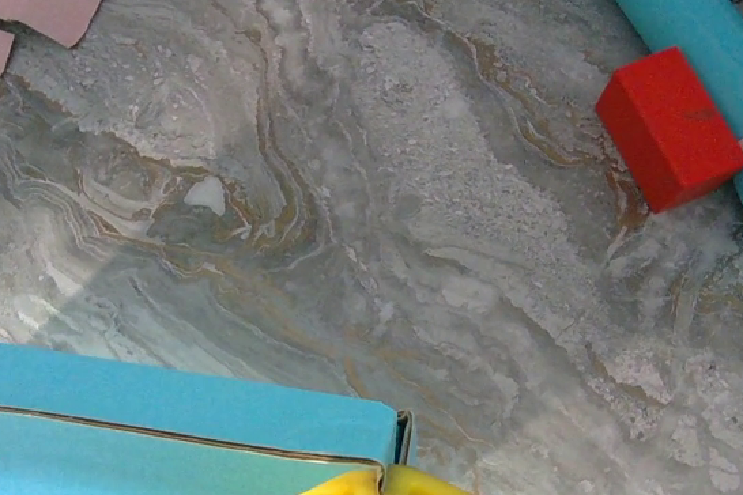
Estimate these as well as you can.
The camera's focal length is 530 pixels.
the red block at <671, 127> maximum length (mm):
63
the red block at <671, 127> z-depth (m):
0.216
